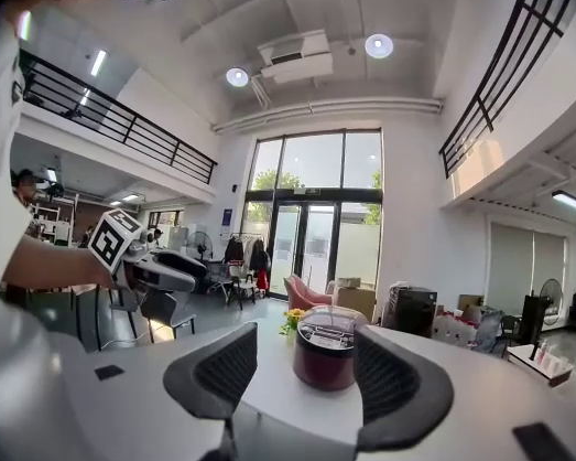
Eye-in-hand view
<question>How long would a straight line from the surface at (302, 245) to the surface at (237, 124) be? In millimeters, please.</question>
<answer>roughly 4078 millimeters</answer>
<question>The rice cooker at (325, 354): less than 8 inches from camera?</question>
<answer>no</answer>
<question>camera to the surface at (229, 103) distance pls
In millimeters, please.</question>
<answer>4879 millimeters, roughly.</answer>
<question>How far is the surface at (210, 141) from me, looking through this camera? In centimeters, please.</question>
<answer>Roughly 483.2 centimeters from the viewpoint.</answer>
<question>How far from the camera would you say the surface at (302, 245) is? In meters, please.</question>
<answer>Estimated at 3.837 meters.</answer>
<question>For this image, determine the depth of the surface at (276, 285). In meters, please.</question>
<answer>Roughly 3.953 meters from the viewpoint.</answer>
